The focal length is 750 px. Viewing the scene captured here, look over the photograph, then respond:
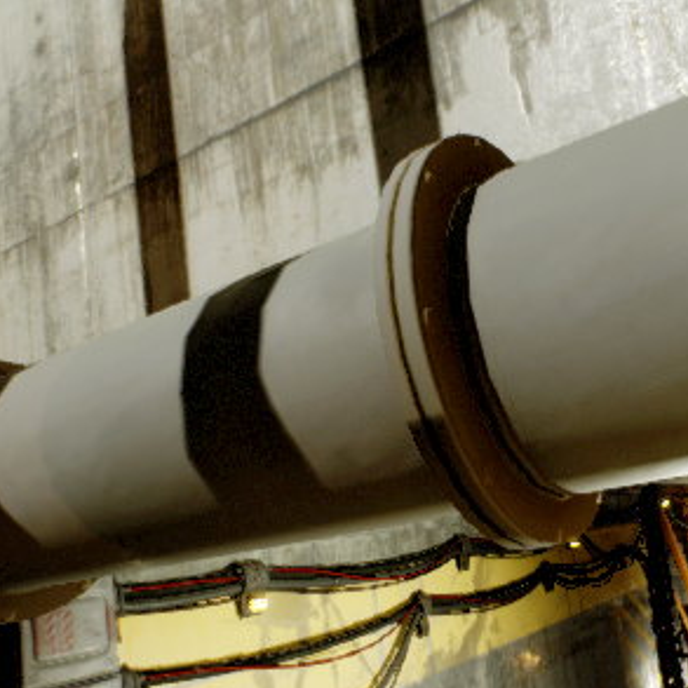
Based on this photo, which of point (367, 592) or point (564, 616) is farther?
point (564, 616)

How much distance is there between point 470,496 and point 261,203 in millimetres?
1320

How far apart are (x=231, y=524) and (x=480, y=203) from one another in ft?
2.29

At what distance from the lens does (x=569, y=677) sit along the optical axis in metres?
8.94

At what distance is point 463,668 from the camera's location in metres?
7.19

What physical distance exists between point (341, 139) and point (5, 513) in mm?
1121

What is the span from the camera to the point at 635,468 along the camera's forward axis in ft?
3.10

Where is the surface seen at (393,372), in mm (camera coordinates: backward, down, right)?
(-939, 39, 67)

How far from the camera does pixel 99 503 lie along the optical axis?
4.70ft

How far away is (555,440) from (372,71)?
1262 mm

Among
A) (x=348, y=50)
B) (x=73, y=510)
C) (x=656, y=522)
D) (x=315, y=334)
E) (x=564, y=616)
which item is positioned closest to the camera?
(x=315, y=334)

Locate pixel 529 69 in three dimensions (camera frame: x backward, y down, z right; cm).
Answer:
(-164, -58, 41)

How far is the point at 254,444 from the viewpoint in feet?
3.90

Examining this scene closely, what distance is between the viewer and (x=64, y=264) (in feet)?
8.57

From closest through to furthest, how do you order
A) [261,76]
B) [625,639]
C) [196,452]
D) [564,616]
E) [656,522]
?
[196,452]
[261,76]
[564,616]
[625,639]
[656,522]

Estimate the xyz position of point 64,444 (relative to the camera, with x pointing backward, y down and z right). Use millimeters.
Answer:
(-1452, 193, -486)

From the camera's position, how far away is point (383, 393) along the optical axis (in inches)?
40.9

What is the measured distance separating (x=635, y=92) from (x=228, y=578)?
448cm

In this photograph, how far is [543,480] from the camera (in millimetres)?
1007

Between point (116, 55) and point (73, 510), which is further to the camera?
point (116, 55)

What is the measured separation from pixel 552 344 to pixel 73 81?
227 cm

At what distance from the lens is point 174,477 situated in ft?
4.29

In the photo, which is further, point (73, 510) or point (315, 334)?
point (73, 510)
